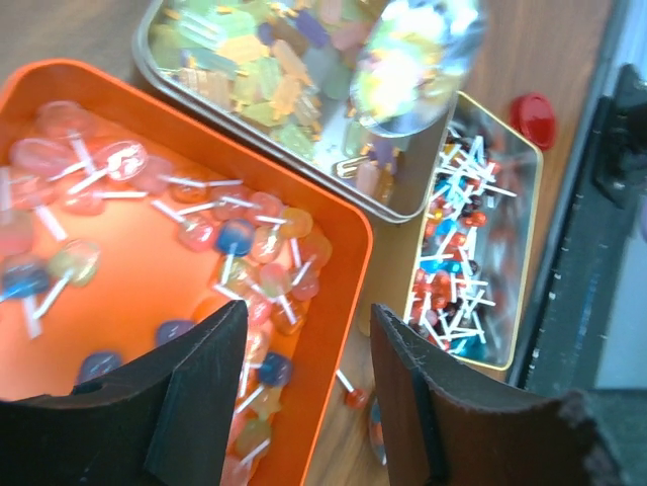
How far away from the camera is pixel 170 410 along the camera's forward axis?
0.074m

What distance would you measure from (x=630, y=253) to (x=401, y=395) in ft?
1.822

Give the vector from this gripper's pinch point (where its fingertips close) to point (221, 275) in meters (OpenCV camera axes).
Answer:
(-0.057, -0.007, 0.089)

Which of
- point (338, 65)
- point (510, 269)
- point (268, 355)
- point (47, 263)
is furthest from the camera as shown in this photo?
point (510, 269)

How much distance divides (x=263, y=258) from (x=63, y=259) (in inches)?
4.23

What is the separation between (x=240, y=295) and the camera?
0.801 feet

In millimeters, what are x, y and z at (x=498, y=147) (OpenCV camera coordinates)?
(150, -88, 349)

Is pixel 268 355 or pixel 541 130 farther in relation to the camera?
pixel 541 130

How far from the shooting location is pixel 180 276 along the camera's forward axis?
22.9 cm

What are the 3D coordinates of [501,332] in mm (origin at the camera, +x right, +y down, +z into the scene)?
(141, 71, 321)

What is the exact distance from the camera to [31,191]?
0.621 feet

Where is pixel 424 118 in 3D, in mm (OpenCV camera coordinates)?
(54, -74, 227)

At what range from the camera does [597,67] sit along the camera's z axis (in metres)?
0.508

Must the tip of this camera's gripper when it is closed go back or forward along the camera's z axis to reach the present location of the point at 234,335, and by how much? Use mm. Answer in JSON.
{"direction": "back", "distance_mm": 22}

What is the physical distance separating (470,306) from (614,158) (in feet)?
1.077

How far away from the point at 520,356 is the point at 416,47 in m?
0.316

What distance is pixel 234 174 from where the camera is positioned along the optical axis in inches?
9.25

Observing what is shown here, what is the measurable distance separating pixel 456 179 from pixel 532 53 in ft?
0.734

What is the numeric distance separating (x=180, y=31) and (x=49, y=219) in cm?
12.9

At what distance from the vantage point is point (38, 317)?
191 millimetres

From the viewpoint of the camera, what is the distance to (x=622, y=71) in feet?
1.728

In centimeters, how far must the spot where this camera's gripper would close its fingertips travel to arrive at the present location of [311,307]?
12.1

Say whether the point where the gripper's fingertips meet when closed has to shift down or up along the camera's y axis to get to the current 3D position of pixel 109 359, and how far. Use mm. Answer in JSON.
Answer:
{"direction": "down", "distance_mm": 35}

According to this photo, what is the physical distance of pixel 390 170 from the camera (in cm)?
29.9

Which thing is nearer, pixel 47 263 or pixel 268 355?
pixel 47 263

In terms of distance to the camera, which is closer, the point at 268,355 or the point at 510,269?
the point at 268,355

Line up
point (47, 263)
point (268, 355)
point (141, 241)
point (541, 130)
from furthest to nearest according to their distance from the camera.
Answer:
point (541, 130) > point (268, 355) > point (141, 241) > point (47, 263)
